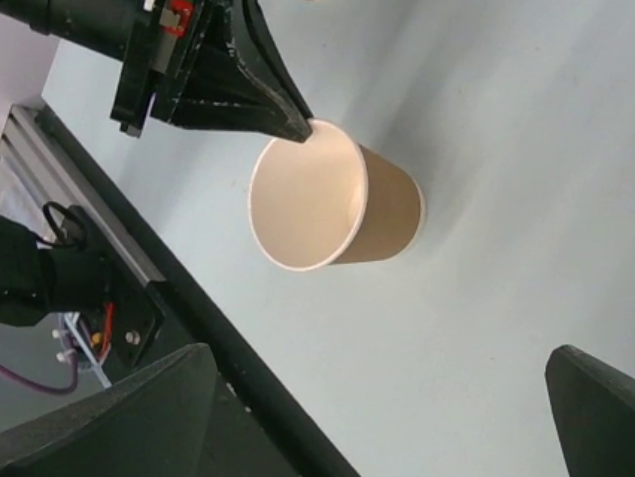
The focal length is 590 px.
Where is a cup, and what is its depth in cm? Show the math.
Location: (328, 203)
Opposite edges: (258, 162), (395, 254)
Apparent size = sqrt((395 - 258)**2 + (254 - 162)**2) = 165 px
Actual size ~ 10.4 cm
Distance = focal length * actual size / apparent size = 590 * 10.4 / 165 = 37.2 cm
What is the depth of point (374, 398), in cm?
41.6
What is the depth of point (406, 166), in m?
0.406
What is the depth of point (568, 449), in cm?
13.6
